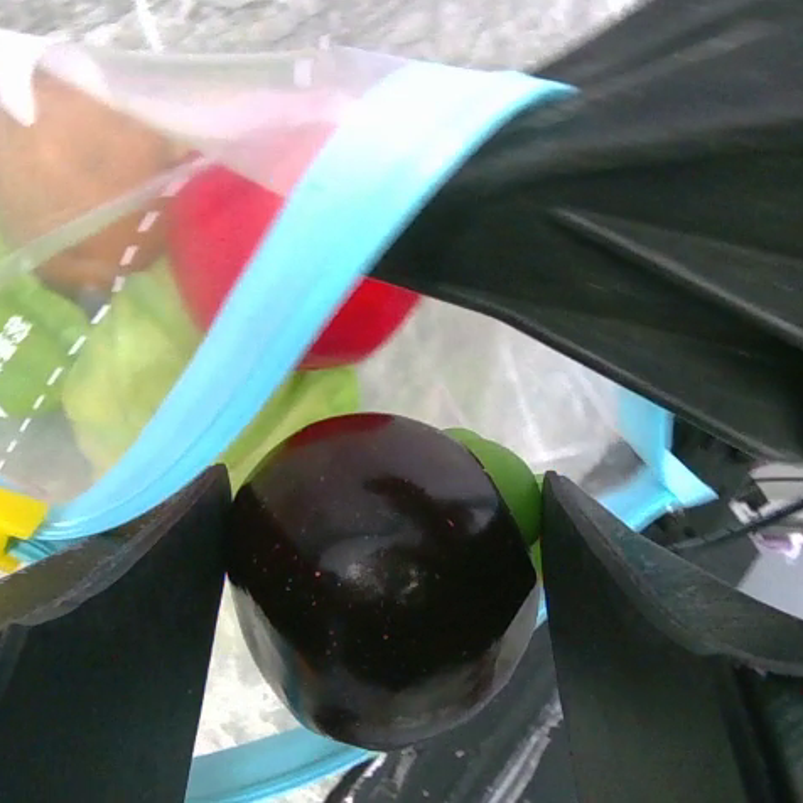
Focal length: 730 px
[request] will need to grip the dark purple fruit at 378,562, how wide is it
Roughly is fine. Reply in plain English.
[reply] The true width of the dark purple fruit at 378,562 is 5 cm.
